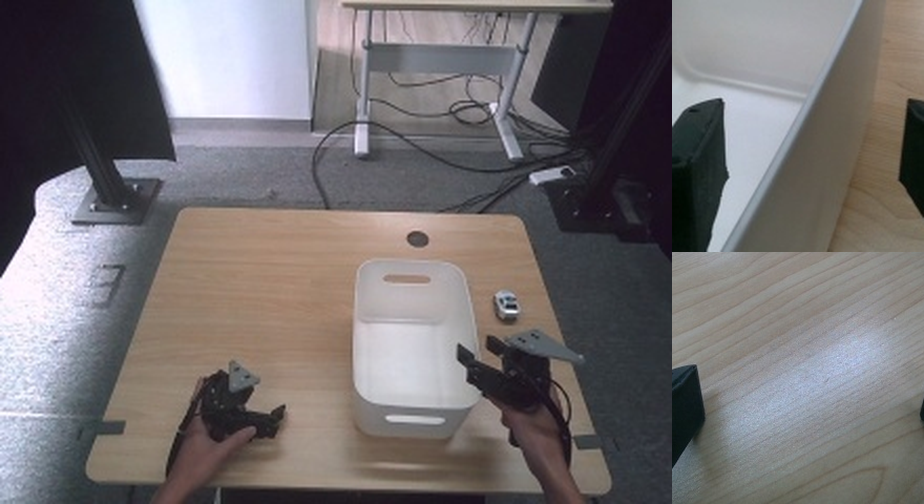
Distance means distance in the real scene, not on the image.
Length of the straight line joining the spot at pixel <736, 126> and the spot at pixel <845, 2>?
Roughly 11.5cm.
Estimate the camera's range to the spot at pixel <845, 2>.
Close to 23.8cm.
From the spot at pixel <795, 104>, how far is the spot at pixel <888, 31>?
~11.8cm
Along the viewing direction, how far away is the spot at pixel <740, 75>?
It's 29.7cm away.
